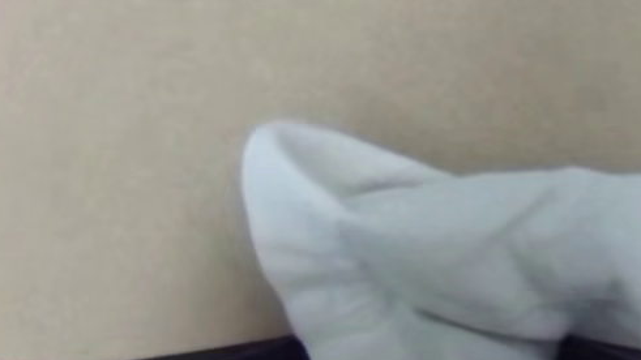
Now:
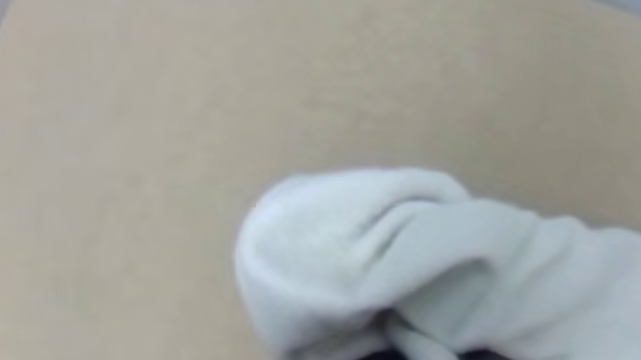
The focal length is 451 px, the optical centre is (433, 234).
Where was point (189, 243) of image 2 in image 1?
[221, 50]
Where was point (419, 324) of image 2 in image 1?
moved
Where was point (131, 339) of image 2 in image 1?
[83, 238]
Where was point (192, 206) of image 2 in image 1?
out of view
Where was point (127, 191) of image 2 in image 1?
out of view
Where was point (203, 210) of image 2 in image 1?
out of view
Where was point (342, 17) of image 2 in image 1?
out of view
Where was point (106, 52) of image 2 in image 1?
out of view
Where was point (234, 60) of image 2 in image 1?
out of view
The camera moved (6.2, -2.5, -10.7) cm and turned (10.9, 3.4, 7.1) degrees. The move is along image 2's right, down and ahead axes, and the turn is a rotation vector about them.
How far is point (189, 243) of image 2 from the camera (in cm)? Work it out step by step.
Same point in image 1: (221, 50)
Lens distortion: too large to triangulate
Depth by eye: about 21.0 cm
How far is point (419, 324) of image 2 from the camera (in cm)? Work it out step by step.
Same point in image 1: it moved, so can't triangulate
Depth by eye: about 9.9 cm
